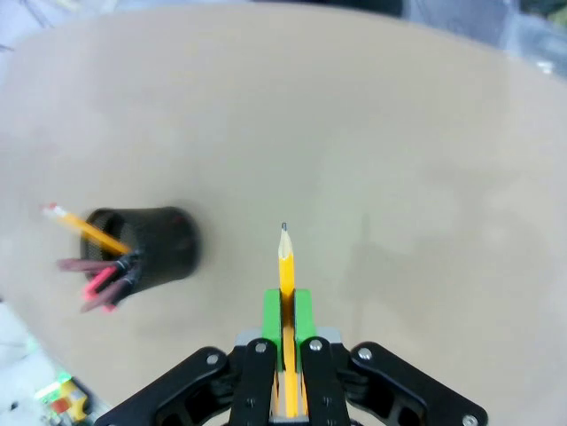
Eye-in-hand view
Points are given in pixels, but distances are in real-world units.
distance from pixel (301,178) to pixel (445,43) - 19.4 centimetres.
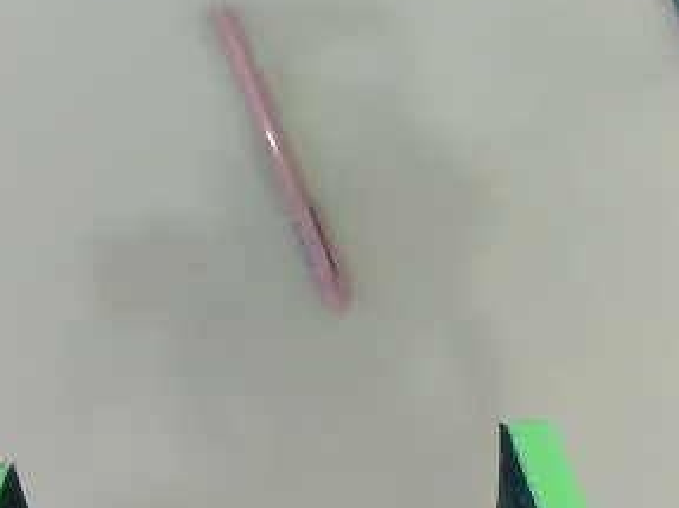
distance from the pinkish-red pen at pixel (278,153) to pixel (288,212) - 2.7 centimetres.
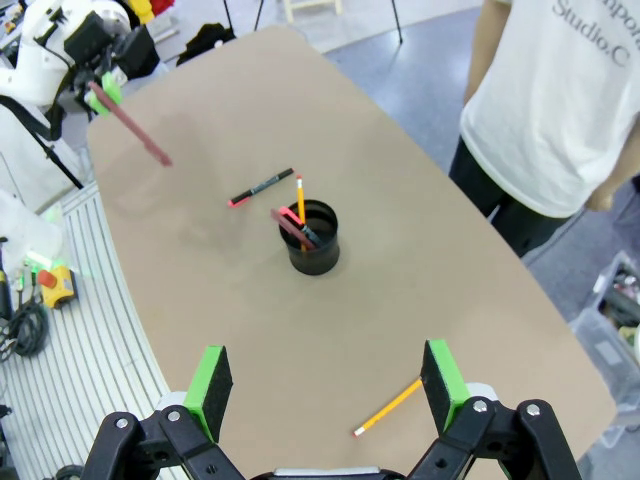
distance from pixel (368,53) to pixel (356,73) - 23.9 centimetres.
